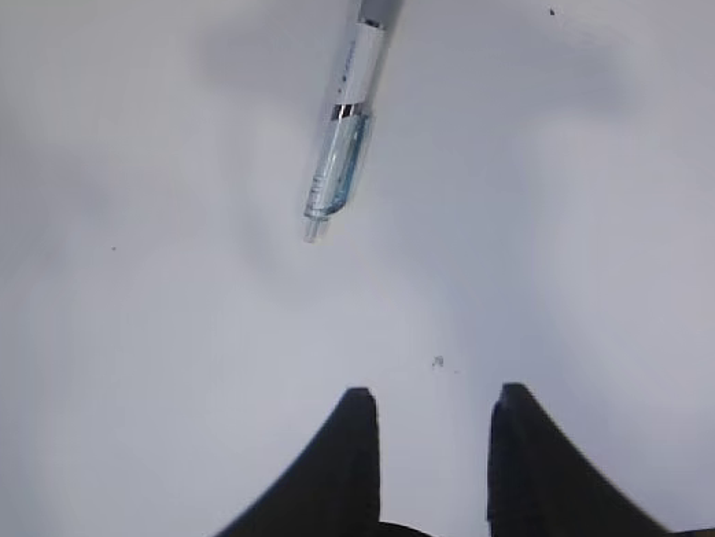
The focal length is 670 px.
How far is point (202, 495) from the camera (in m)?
0.347
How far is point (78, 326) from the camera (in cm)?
33.9
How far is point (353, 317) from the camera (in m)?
0.305
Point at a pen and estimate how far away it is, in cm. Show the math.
Pixel: (347, 124)
Edges: (335, 95), (368, 103)
Apparent size = sqrt((368 - 335)^2 + (103 - 95)^2) = 34 px
Actual size ≈ 1.4 cm
Distance from the camera = focal length * actual size / apparent size = 670 * 1.4 / 34 = 27.6 cm
